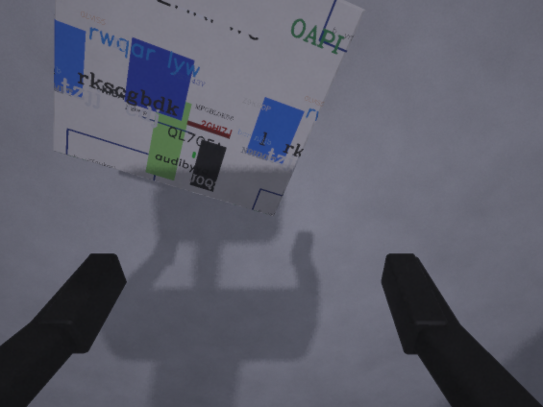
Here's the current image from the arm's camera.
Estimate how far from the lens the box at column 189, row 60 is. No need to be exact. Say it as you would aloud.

Ten centimetres

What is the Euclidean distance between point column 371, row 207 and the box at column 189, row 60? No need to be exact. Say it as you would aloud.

Sixteen centimetres

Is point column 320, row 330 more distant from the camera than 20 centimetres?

Yep

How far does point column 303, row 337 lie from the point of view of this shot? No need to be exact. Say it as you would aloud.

Thirty centimetres

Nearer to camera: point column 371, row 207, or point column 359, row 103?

Point column 359, row 103

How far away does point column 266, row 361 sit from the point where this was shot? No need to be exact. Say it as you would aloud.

Thirty-two centimetres

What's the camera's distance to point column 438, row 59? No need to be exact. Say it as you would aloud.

Sixteen centimetres

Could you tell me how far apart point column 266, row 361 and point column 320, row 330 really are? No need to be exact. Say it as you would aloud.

Seven centimetres

